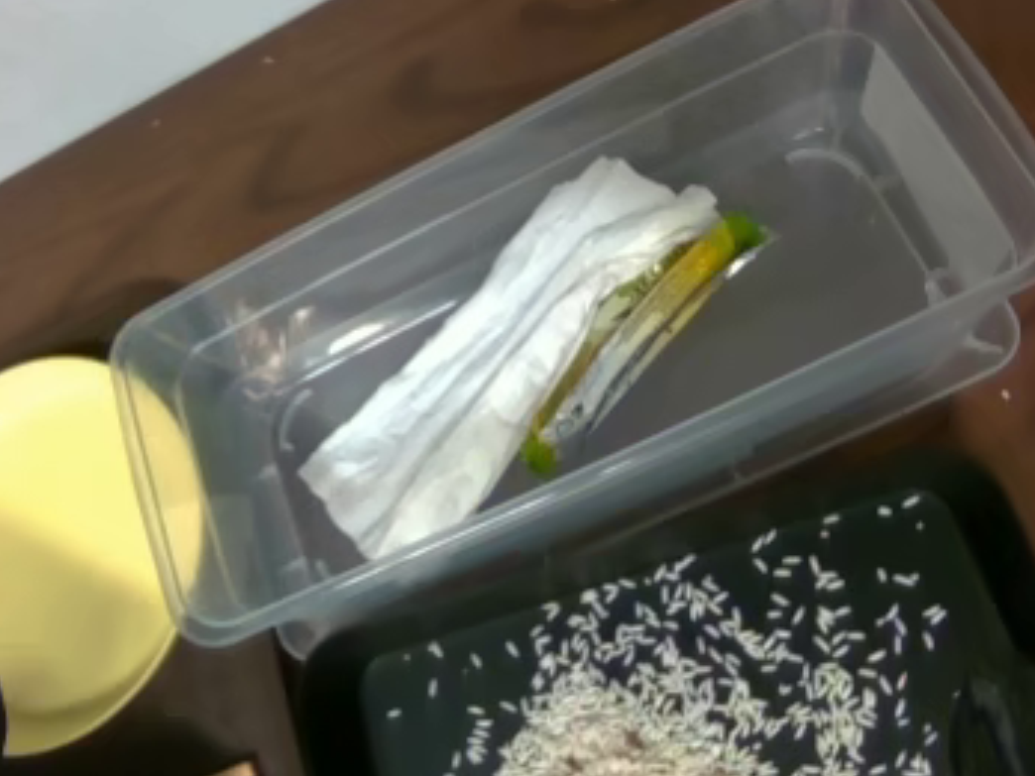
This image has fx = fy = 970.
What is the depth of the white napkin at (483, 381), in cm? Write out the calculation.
Actual size ≈ 19.4 cm
Opposite edges: (349, 530), (661, 187)
Apparent size = √((661 − 349)² + (530 − 187)²) = 464 px
Distance from the camera = focal length × actual size ÷ apparent size = 970 × 19.4 ÷ 464 = 40.6 cm
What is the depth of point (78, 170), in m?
0.539
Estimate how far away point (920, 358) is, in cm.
34.4
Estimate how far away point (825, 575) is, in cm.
36.8
